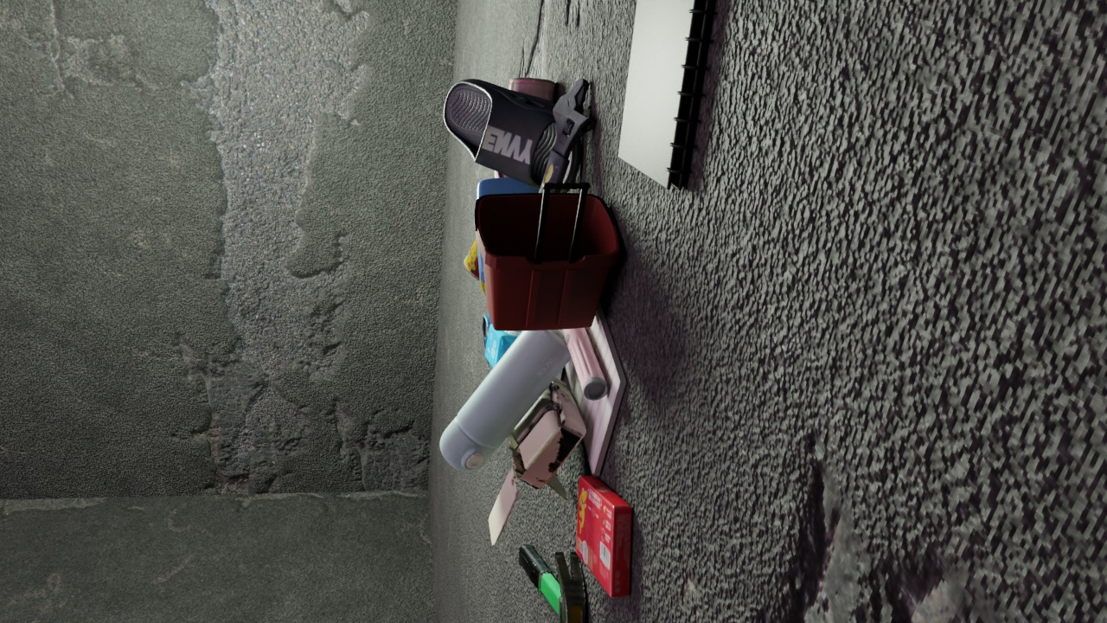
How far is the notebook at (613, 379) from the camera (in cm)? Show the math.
Edge pixels: (569, 330), (599, 473)
Physical span across the view ≈ 16.8 cm
Span in pixels = √((599 - 569)² + (473 - 330)²) = 146 px
Focal length ≈ 790 px
Distance from the camera = focal length × physical span / span in pixels = 790 × 16.8 / 146 = 90.9 cm
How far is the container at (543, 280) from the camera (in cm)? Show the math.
Edge pixels: (478, 249), (620, 249)
Physical span across the view ≈ 14.7 cm
Span in pixels = 620 - 478 = 142 px
Distance from the camera = focal length × physical span / span in pixels = 790 × 14.7 / 142 = 81.8 cm
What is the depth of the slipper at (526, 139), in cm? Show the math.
Edge pixels: (444, 122), (591, 122)
Physical span across the view ≈ 19.3 cm
Span in pixels = 591 - 444 = 147 px
Distance from the camera = focal length × physical span / span in pixels = 790 × 19.3 / 147 = 103.7 cm
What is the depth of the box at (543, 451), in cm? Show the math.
Edge pixels: (560, 379), (493, 544)
Physical span across the view ≈ 21.2 cm
Span in pixels = √((560 - 493)² + (544 - 379)²) = 178 px
Distance from the camera = focal length × physical span / span in pixels = 790 × 21.2 / 178 = 94.1 cm
